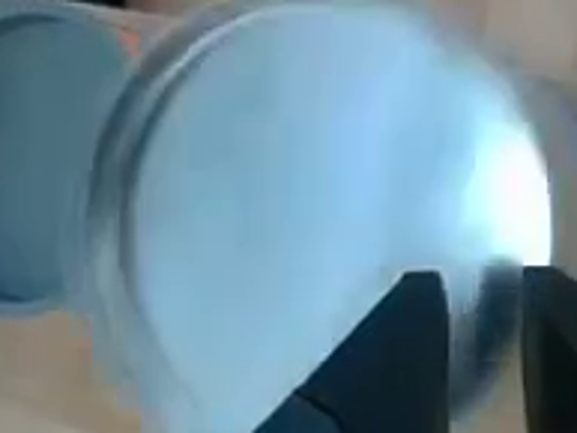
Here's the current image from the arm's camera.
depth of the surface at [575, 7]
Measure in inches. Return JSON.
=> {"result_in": 9.4}
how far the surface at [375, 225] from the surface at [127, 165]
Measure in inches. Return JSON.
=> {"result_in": 1.3}
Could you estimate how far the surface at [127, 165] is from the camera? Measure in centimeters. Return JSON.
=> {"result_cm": 12.3}
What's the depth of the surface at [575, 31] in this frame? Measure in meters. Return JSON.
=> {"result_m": 0.239}
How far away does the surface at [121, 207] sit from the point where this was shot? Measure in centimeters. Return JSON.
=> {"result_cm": 12.4}
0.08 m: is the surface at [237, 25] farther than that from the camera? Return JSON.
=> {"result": true}
